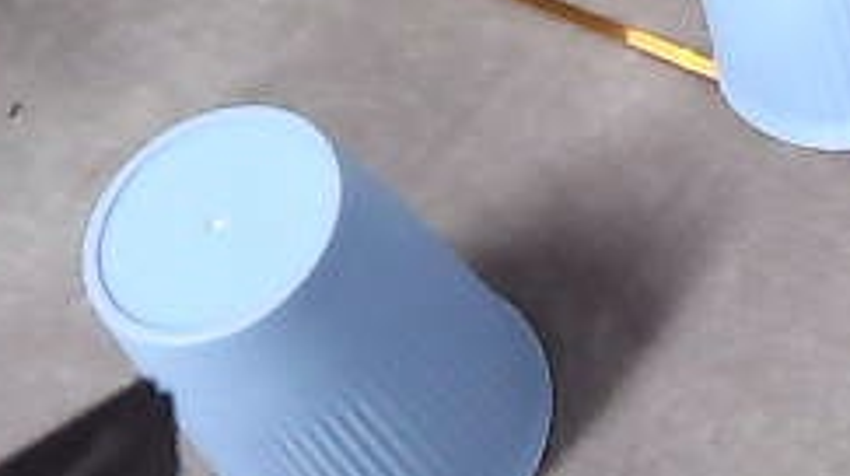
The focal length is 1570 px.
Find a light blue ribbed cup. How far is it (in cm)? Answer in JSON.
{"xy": [355, 383], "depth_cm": 33.2}
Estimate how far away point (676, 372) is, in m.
0.40
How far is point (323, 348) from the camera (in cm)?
32.2
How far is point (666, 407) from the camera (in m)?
0.39
